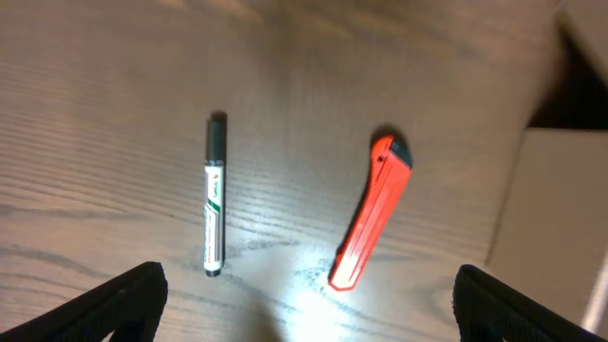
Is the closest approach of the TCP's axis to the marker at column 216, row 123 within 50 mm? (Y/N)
N

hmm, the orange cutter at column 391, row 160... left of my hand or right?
right

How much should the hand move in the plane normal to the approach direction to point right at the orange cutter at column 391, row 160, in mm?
right 70 mm, down 31 mm

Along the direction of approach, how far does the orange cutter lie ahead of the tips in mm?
160 mm

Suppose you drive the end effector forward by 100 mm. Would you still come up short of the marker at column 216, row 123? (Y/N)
Y

